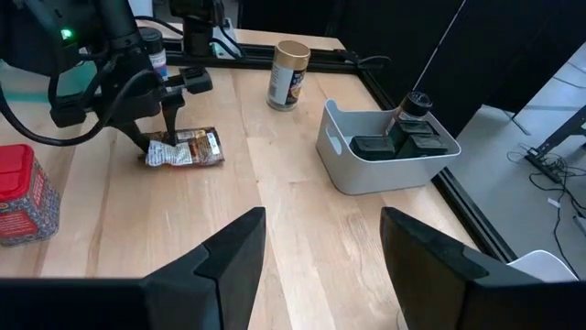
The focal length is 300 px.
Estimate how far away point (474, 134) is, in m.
2.35
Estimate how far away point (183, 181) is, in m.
0.40
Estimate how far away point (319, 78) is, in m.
0.67
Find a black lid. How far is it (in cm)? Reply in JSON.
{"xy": [416, 104], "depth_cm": 46.5}
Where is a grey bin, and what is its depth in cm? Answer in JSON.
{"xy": [359, 175], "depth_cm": 41.5}
